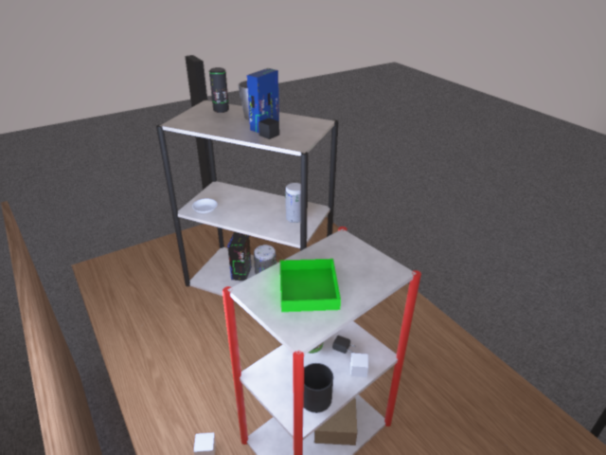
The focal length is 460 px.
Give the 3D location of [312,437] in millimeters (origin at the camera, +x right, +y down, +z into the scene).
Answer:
(27, 574, 1257)

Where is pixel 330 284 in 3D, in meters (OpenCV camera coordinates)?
(0.058, 0.119, 0.954)

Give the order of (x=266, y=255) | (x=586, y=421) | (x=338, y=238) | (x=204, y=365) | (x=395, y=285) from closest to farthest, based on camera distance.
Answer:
(x=395, y=285), (x=338, y=238), (x=204, y=365), (x=266, y=255), (x=586, y=421)

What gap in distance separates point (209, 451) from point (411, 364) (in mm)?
670

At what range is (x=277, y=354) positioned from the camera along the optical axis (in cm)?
115.0

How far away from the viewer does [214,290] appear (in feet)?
5.711

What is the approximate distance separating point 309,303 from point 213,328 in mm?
809

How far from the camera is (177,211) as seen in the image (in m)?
1.585

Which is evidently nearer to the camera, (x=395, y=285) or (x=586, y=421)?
(x=395, y=285)

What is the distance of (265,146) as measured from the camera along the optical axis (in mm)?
1299

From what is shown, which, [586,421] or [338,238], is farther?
[586,421]

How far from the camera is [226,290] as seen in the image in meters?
0.941

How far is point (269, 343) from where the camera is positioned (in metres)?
1.542

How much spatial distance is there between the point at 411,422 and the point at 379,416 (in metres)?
0.093

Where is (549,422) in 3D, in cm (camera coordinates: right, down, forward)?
(70.4, 55.5, 131.1)

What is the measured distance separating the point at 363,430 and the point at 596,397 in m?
1.447

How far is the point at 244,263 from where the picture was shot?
173.4 centimetres

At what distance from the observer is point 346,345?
44.96 inches

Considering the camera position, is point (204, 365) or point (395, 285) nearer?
point (395, 285)

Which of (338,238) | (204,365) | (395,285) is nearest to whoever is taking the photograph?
(395,285)

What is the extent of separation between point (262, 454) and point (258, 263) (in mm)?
712

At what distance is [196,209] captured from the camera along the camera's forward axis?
5.265 ft

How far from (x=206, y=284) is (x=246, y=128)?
668 mm
